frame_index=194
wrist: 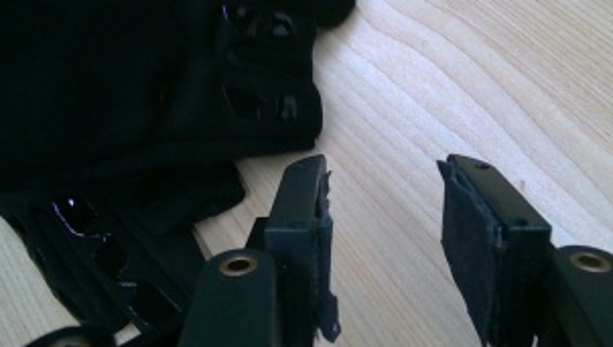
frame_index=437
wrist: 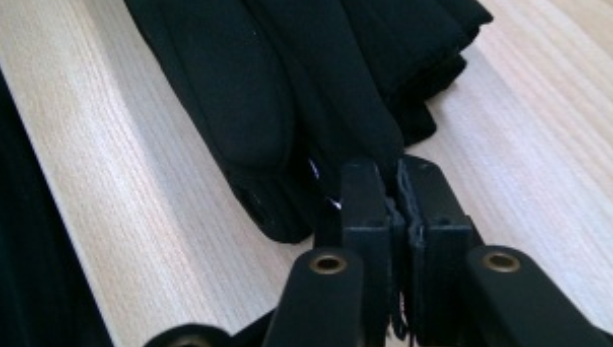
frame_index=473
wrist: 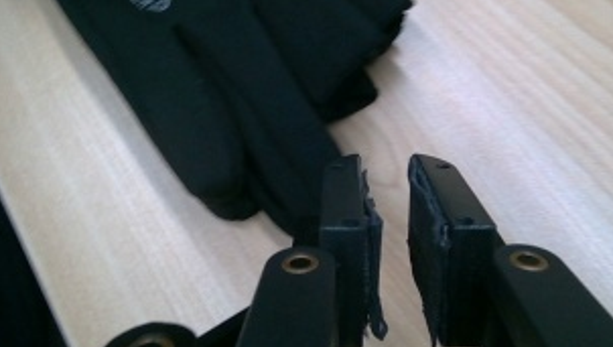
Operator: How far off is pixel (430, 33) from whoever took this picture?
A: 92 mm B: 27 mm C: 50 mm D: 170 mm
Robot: D
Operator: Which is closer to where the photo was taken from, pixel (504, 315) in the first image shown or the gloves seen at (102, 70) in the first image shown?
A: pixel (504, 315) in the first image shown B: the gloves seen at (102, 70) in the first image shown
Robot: A
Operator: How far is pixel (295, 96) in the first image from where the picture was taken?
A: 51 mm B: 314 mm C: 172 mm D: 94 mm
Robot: C
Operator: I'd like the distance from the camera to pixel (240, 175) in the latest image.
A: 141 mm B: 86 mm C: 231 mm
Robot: A
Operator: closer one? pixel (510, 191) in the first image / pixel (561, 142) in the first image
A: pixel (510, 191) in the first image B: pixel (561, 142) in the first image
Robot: A
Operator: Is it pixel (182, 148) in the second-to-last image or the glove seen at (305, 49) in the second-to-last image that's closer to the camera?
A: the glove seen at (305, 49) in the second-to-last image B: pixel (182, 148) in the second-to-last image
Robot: A
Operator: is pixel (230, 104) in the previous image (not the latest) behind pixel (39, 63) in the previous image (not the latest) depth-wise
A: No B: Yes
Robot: A
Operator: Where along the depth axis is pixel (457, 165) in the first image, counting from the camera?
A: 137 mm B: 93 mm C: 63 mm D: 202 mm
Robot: B
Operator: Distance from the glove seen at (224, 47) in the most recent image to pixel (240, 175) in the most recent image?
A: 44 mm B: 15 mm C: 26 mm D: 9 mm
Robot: A
